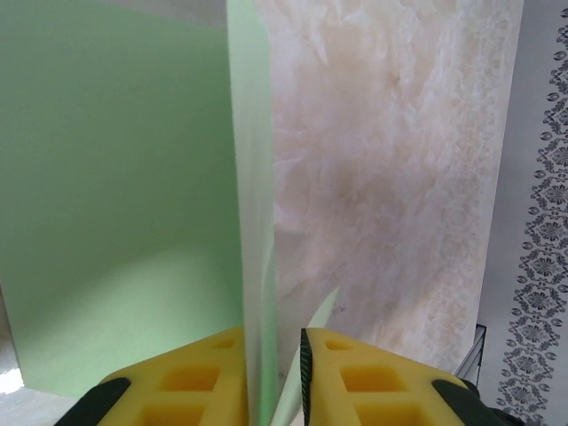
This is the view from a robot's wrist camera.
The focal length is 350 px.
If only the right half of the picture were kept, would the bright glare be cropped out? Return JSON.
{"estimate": "yes"}
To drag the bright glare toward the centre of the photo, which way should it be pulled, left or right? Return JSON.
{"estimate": "right"}
